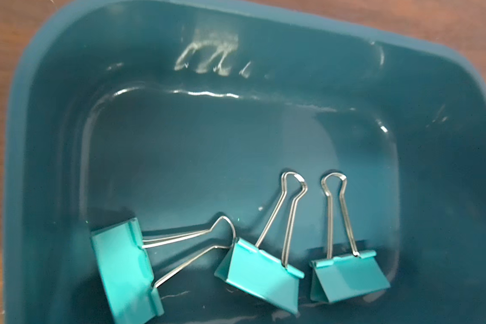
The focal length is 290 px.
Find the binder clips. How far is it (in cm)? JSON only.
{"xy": [261, 278], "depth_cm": 17.5}
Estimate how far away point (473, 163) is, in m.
0.179
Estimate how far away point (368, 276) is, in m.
0.201
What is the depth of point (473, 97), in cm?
17.4
